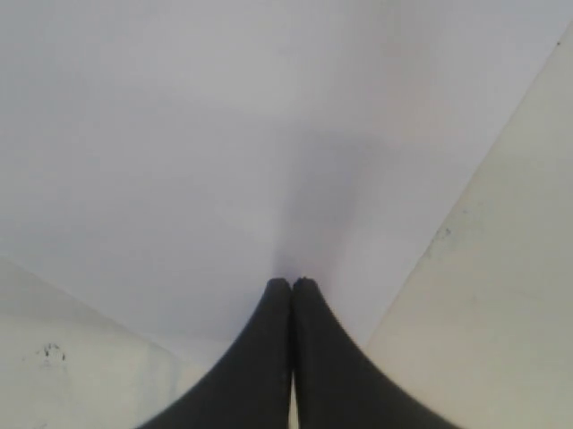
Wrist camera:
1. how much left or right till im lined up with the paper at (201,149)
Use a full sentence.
The TCP must translate sideways to align with the paper at (201,149), by 1.0 in left.
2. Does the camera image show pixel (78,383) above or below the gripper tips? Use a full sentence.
Pixel (78,383) appears below the gripper tips in the camera image.
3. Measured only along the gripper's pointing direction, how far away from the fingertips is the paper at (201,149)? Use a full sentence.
Projected onto the approach axis, the distance from the fingertips to the paper at (201,149) comes to 0.9 in.
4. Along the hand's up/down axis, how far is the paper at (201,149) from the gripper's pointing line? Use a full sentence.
The TCP, moving up or down in the tool frame to center on the paper at (201,149), needs to go 1.6 in up.
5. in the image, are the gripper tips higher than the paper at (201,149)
No.
